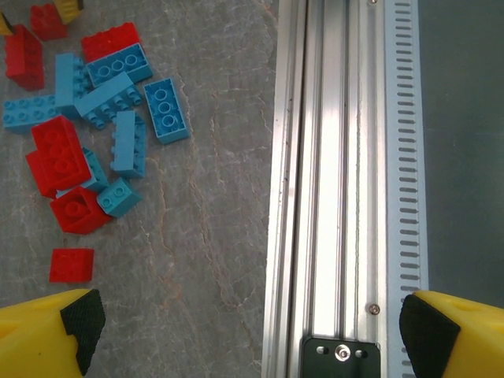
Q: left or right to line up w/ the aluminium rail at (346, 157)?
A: Right.
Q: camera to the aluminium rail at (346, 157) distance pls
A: ~33.2 centimeters.
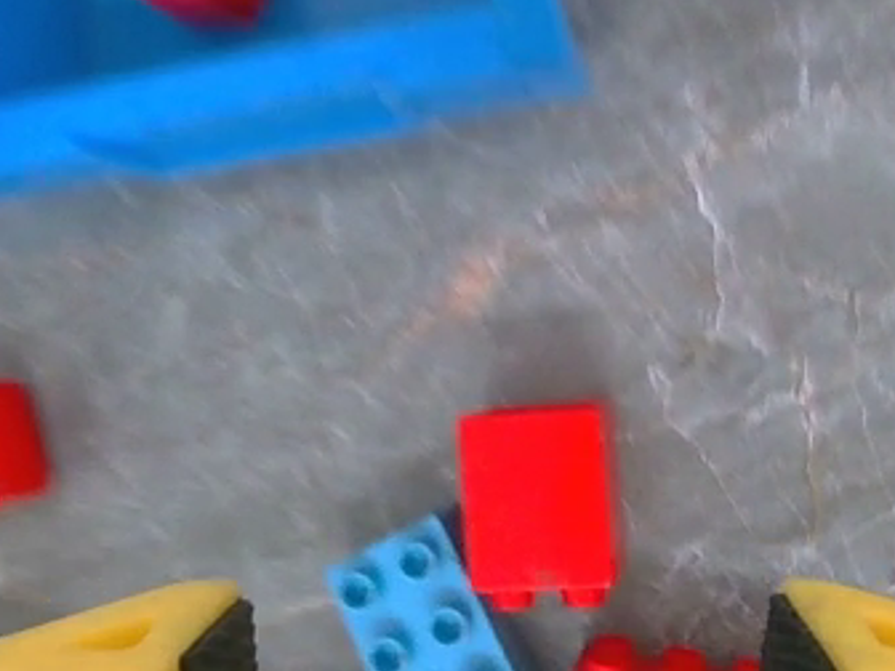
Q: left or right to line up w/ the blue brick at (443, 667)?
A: Left.
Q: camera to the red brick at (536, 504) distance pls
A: ~22.5 centimeters.
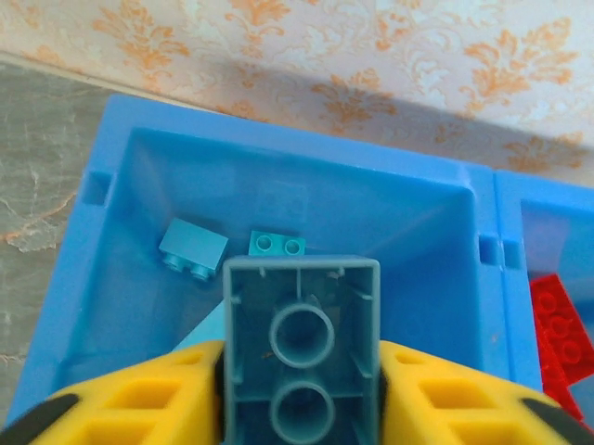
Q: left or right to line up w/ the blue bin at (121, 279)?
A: Left.
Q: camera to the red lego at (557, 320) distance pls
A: ~23.3 centimeters.
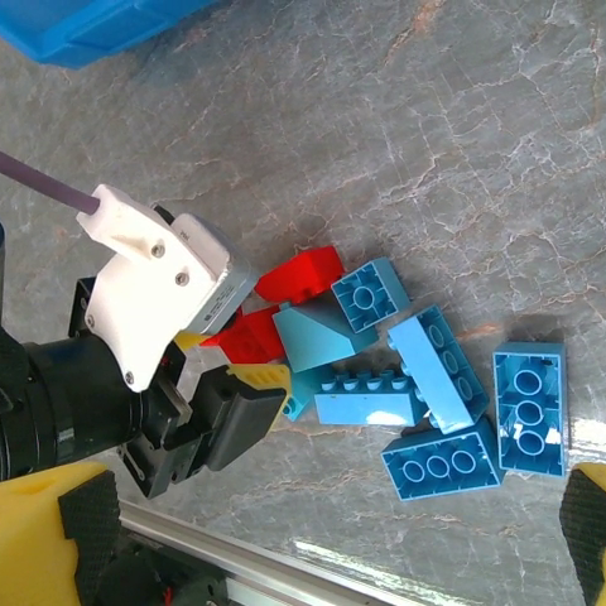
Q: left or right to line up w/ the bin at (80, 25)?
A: Left.
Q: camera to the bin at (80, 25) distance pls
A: ~30.6 centimeters.
